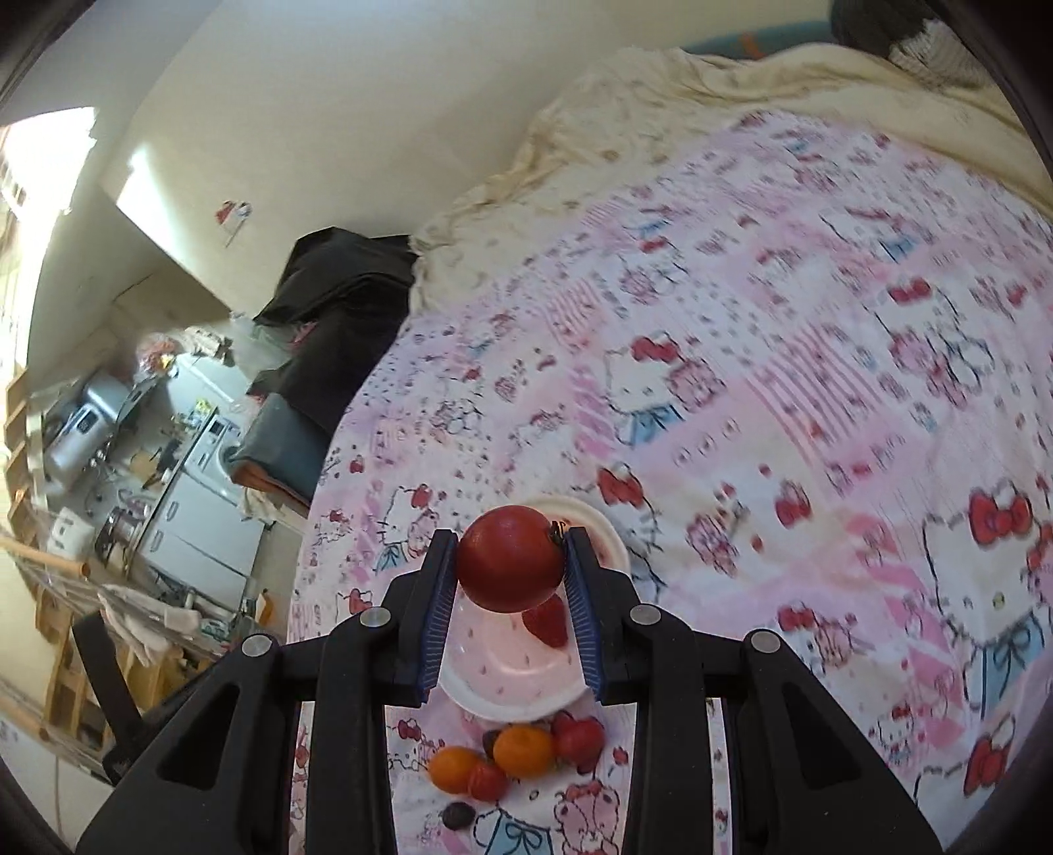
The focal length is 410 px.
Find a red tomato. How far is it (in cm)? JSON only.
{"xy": [510, 559], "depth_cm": 10.3}
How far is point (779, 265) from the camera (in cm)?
31.8
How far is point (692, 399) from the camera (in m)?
0.32
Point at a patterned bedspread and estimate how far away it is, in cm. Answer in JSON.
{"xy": [784, 357], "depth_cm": 26.5}
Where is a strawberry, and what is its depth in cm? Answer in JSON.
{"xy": [546, 621], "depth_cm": 28.3}
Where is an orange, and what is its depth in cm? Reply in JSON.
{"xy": [524, 749], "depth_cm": 21.0}
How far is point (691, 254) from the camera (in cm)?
42.6
